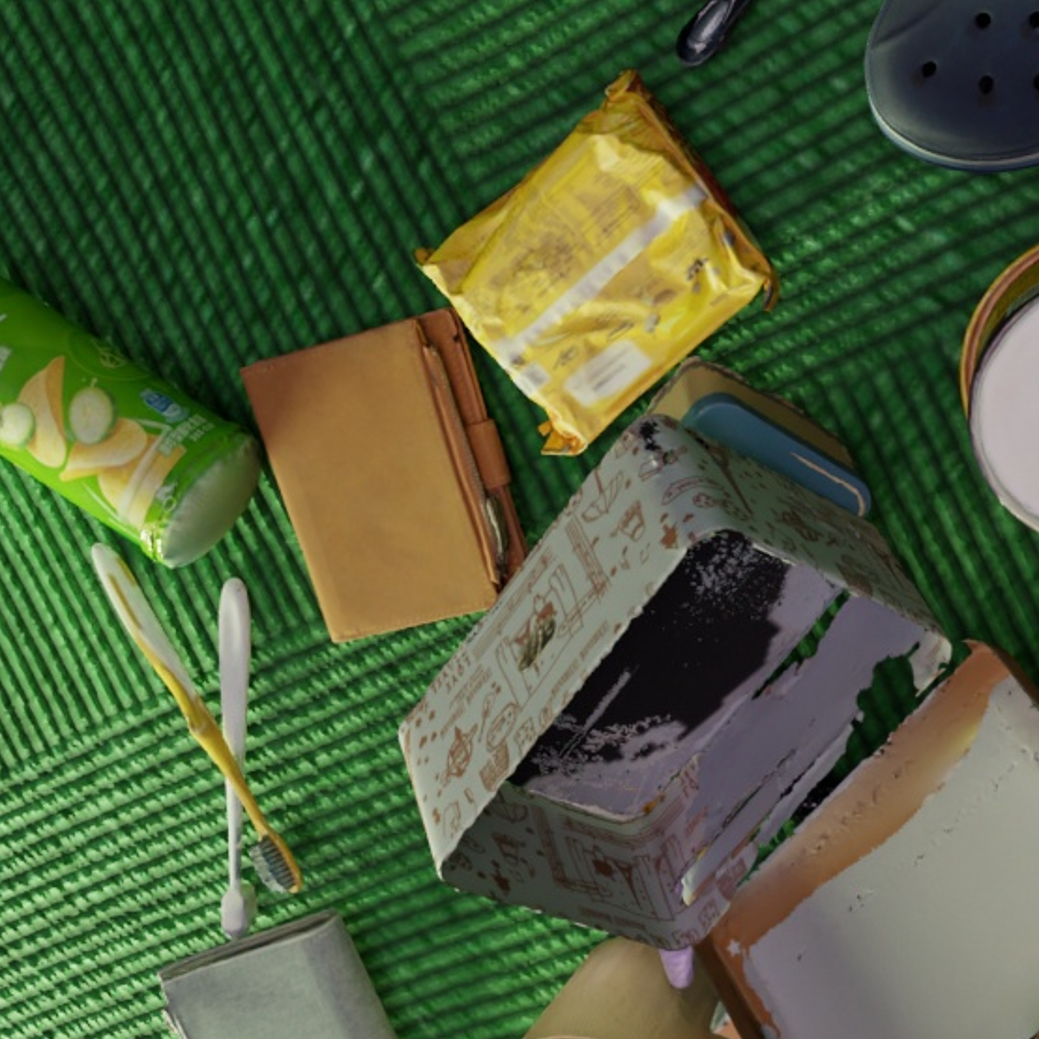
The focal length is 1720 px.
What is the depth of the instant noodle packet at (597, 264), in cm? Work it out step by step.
Edges: (482, 349), (709, 173)
True span ≈ 11.7 cm
Span in pixels = √((709 − 482)² + (349 − 173)²) = 287 px
Distance from the camera = focal length × true span / span in pixels = 1720 × 11.7 / 287 = 70.1 cm
